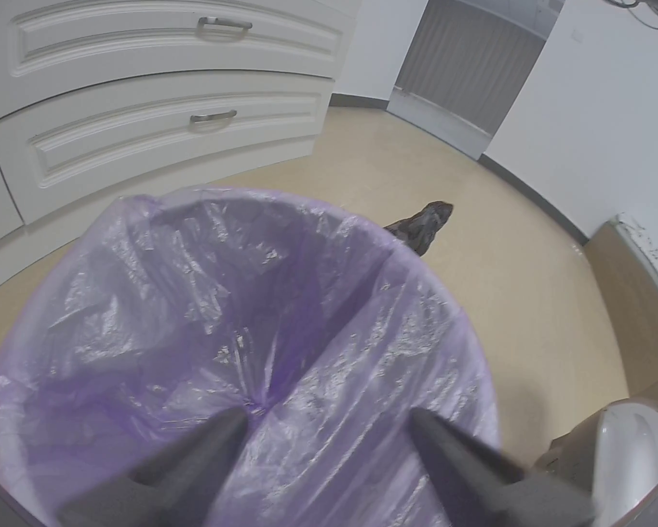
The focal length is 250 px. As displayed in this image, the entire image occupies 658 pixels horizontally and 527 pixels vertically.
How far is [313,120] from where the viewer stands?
28.22 inches

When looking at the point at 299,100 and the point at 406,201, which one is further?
the point at 406,201

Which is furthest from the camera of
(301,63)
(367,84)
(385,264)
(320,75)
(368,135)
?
(367,84)

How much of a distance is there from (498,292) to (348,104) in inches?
67.74

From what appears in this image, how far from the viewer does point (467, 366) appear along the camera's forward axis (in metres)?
0.117

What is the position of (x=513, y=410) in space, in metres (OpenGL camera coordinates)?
(0.354, -0.272, -0.357)

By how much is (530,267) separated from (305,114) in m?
0.942

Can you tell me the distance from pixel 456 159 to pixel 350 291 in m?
1.849

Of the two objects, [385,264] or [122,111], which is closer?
[385,264]

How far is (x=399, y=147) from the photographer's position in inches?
50.45

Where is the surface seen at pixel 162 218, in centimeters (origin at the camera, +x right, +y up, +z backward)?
(-9.6, 2.8, -12.8)

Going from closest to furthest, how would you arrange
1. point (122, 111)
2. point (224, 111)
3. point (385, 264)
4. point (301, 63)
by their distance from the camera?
point (385, 264) < point (122, 111) < point (224, 111) < point (301, 63)

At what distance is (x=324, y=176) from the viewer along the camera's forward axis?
755mm

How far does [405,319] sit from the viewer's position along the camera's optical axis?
0.474ft

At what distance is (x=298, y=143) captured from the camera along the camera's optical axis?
744 mm

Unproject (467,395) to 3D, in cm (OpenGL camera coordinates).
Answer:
(7.2, -6.6, -10.7)

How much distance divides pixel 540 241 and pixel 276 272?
1420mm

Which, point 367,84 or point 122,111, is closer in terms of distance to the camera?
point 122,111

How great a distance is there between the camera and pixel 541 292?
0.694 meters

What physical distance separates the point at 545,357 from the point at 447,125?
2085 millimetres

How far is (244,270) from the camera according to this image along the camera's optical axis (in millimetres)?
181

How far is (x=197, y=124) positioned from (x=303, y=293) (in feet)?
1.546

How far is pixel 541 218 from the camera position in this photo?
4.532ft
